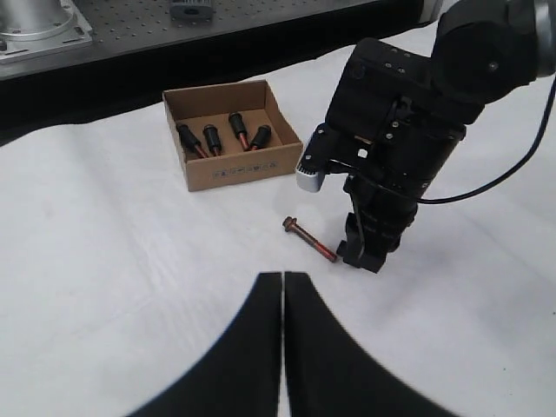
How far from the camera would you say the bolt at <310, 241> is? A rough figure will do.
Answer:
19 inches
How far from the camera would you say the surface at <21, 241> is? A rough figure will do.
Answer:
18 inches
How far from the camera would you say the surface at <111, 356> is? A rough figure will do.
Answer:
15 inches
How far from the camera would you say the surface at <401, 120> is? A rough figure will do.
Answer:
12 inches
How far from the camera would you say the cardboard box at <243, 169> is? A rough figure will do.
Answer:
21 inches
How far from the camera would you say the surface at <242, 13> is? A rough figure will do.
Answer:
29 inches
